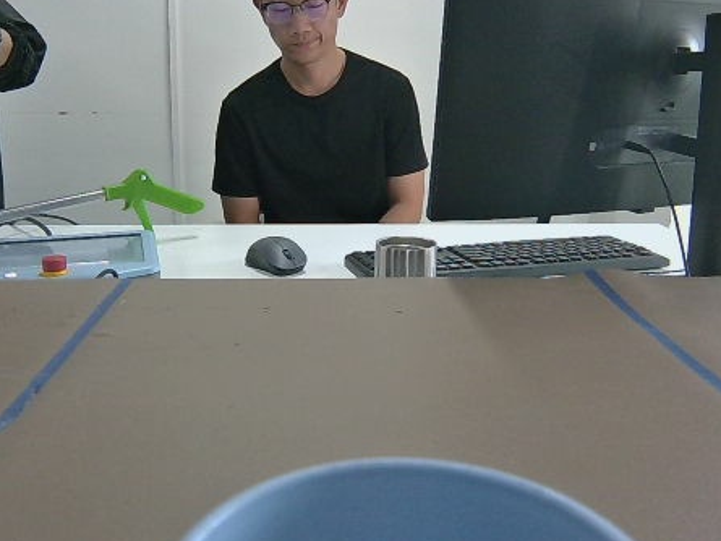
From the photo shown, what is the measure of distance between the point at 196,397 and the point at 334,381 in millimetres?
81

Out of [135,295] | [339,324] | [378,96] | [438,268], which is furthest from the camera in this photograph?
[378,96]

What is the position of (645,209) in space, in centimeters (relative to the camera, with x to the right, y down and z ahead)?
(31.4, -6.7, 83.2)

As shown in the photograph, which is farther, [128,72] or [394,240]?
[128,72]

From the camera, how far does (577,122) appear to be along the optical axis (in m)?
0.755

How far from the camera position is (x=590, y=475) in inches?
13.86

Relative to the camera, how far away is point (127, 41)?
7.790 feet

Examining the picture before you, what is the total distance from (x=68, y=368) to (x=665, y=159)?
2.120 feet

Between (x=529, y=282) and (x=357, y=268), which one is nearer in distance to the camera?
(x=529, y=282)

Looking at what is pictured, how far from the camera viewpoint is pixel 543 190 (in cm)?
76.5

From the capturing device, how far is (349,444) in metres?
0.375

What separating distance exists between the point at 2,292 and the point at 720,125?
2.191ft

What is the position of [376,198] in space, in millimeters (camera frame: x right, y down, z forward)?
(30, -133, 1370)

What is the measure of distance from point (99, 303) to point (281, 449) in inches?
10.75

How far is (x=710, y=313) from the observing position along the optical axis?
0.583 metres

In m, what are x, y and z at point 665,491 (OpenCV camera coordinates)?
(0.134, 0.097, 0.341)

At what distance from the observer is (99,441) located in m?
0.372

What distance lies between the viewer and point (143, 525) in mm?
306

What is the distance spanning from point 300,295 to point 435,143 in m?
0.211

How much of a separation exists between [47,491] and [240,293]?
0.291 m

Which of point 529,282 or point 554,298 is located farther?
point 529,282

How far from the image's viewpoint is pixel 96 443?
37.0 cm

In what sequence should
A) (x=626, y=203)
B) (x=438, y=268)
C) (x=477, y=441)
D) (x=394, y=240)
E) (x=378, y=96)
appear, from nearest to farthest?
(x=477, y=441) < (x=394, y=240) < (x=626, y=203) < (x=438, y=268) < (x=378, y=96)
